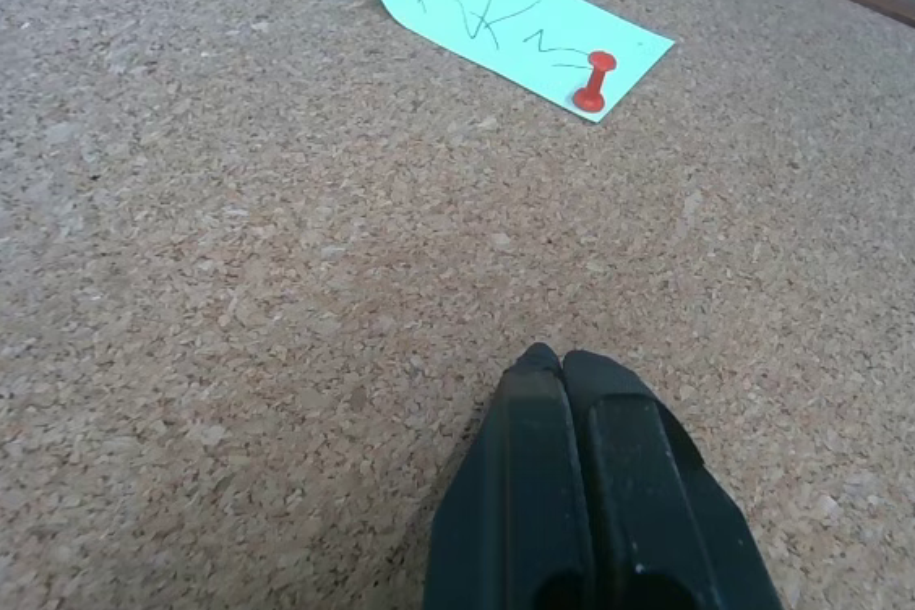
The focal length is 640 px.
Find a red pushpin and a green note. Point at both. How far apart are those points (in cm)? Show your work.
Red pushpin: pixel (592, 83), depth: about 15.2 cm
Green note: pixel (513, 20), depth: about 17.4 cm
Difference across the image: about 3.2 cm
Depth difference = 17.4 - 15.2 = 2.2 cm
Total distance = sqrt(difference across the image^2 + depth difference^2) = sqrt(3.2^2 + 2.2^2) = 3.9 cm
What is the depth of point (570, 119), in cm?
15.2
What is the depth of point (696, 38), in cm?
18.6
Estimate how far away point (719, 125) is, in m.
0.16
